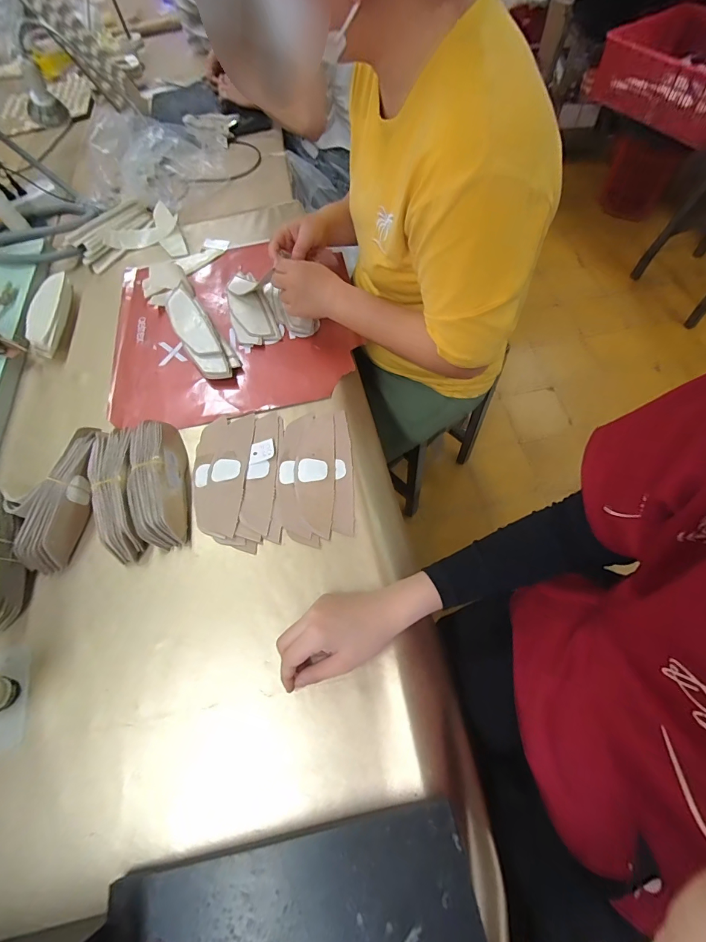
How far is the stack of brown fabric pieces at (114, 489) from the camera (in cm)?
49.0
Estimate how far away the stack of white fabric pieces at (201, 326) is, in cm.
62.3
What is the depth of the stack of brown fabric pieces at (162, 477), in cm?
49.6
